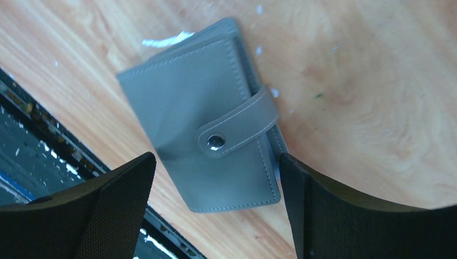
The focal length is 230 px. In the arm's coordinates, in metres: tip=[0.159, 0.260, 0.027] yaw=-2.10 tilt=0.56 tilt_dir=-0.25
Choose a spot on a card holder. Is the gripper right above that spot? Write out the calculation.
Card holder: pixel (178, 108)
Where the gripper would land: (217, 158)
Gap right in the picture ~ -0.019 m
Gap up in the picture ~ 0.035 m
Picture right, in the arm's axes = (cos(yaw), sin(yaw)) = (cos(-2.10), sin(-2.10)) = (-0.505, -0.863)
Picture up, in the arm's axes = (-sin(yaw), cos(yaw)) = (0.863, -0.505)
Move = gap right * picture right + gap up * picture up = -0.019 * (-0.505, -0.863) + 0.035 * (0.863, -0.505) = (0.040, -0.001) m
Target = tip + move = (0.159, 0.260) + (0.040, -0.001) = (0.199, 0.259) m
Length of the move = sqrt(0.040**2 + (-0.001)**2) = 0.040 m
Lined up (within 0.02 m)? 0.040 >= 0.02, so no
